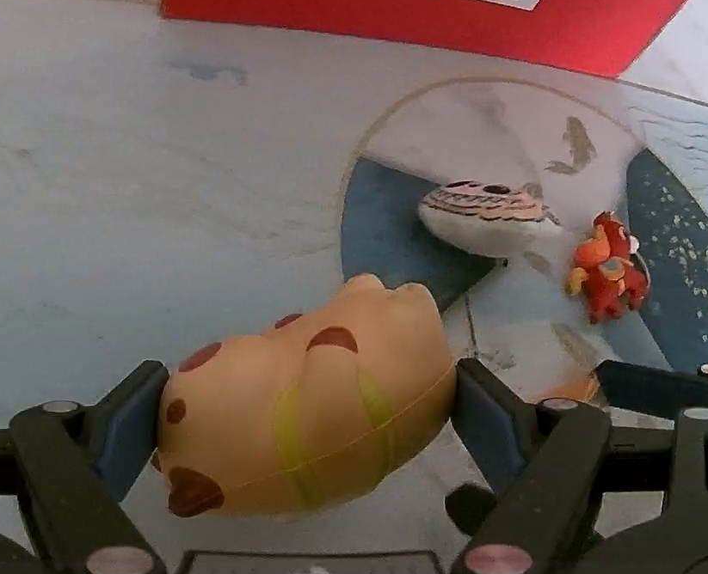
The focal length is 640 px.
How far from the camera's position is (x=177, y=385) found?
132 mm

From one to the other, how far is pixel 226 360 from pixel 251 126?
143mm

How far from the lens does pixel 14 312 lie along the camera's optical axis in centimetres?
18.6

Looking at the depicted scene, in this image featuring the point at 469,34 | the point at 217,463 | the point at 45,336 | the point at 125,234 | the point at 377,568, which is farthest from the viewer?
the point at 469,34

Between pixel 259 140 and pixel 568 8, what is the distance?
0.587 ft

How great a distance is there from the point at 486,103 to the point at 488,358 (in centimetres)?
13.8

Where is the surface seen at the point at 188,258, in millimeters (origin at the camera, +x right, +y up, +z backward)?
(-57, 9, -217)

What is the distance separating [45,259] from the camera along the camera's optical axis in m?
0.20

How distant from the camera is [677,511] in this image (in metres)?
0.07

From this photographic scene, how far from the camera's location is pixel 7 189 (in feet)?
0.66

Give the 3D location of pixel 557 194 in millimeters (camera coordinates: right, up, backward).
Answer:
(99, 43, -298)

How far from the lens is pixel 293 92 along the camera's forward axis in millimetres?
269

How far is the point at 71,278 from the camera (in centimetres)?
19.8

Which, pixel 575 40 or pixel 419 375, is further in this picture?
pixel 575 40

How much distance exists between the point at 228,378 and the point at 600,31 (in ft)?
0.98

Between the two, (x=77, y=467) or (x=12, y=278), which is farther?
(x=12, y=278)

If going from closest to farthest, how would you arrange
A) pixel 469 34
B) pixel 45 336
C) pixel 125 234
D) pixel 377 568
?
pixel 377 568 < pixel 45 336 < pixel 125 234 < pixel 469 34

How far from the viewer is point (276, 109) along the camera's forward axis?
26.0cm

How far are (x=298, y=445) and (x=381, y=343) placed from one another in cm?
2.8

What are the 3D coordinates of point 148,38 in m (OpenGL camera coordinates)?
(-0.089, 0.107, -0.255)

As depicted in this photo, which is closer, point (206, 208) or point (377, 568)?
point (377, 568)

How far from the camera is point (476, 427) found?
0.13 meters

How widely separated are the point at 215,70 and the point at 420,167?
0.319ft
